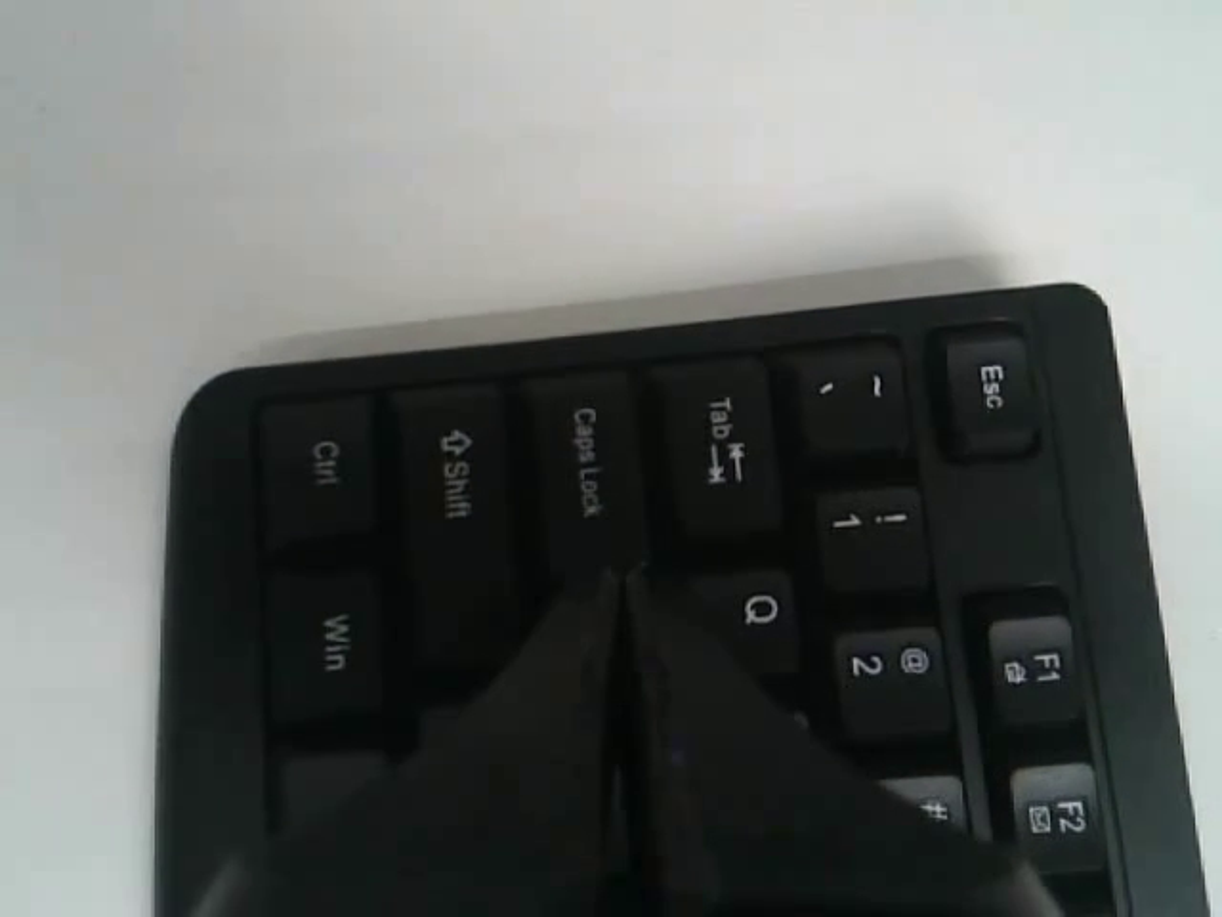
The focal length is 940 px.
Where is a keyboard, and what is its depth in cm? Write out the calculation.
Pixel: (888, 488)
Endpoints: (165, 600), (1156, 600)
Size in the image = 1156 - 165 = 991 px
Real size: about 13.9 cm
Distance = focal length * real size / size in the image = 940 * 13.9 / 991 = 13.2 cm
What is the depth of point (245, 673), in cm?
13.3
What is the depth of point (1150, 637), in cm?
12.9
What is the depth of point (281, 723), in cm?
13.1
